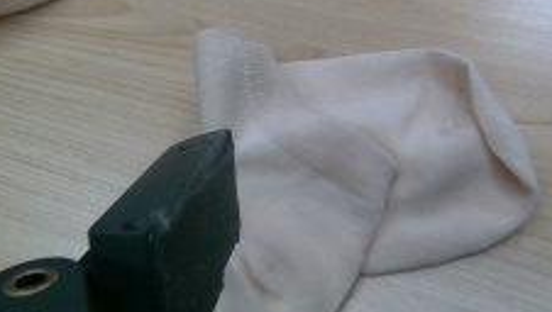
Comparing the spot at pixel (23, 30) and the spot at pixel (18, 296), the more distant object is the spot at pixel (23, 30).
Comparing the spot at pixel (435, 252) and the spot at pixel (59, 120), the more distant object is the spot at pixel (59, 120).
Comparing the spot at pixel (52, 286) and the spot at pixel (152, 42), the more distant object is the spot at pixel (152, 42).
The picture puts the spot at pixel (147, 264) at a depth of 7 centimetres.
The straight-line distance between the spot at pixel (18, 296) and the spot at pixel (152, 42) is 16 centimetres.
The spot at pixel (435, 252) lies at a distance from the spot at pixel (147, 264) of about 11 centimetres.
